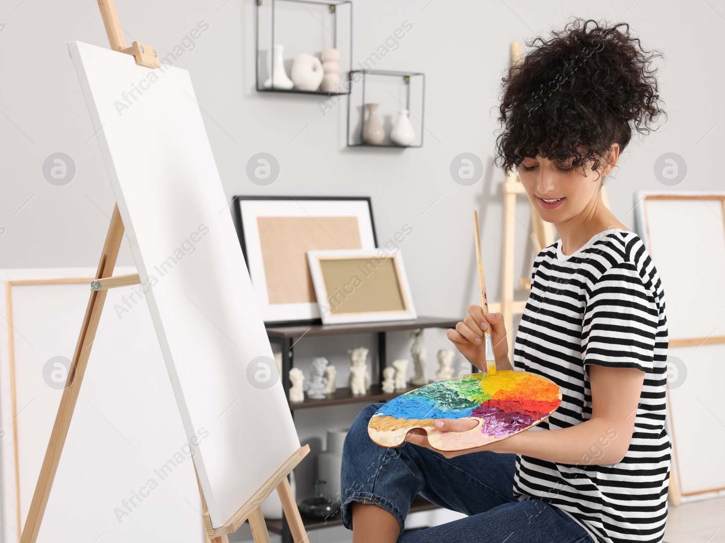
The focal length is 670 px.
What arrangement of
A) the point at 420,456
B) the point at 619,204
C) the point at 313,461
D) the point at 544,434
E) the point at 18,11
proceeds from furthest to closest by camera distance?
the point at 619,204 → the point at 313,461 → the point at 18,11 → the point at 420,456 → the point at 544,434

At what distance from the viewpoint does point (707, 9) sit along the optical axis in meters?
3.13

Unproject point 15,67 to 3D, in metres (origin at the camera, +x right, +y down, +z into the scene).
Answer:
(-1.08, -0.63, 2.11)

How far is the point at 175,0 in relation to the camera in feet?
7.48

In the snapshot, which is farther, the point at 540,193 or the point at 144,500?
the point at 144,500

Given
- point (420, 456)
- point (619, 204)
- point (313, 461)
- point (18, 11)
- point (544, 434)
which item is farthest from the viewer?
point (619, 204)

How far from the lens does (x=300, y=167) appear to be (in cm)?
248

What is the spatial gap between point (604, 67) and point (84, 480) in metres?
1.89

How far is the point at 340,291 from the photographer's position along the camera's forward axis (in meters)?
2.43

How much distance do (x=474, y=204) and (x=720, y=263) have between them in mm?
1207

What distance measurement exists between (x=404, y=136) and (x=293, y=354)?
92 centimetres

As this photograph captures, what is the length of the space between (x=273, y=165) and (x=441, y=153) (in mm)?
700

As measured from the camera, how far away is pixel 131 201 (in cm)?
112

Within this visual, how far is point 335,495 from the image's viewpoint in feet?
7.83

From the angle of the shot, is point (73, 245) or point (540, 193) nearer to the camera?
point (540, 193)

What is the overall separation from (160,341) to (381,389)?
1.48 meters

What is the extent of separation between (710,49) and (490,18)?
117 centimetres

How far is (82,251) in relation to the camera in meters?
2.20

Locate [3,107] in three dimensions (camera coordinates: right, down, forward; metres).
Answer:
(-1.11, -0.51, 2.09)

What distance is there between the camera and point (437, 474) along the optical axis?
129 centimetres

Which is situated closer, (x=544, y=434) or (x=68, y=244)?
(x=544, y=434)

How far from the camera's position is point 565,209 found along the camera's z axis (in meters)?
1.14

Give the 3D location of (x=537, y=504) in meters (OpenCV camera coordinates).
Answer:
(0.28, 0.38, 1.10)
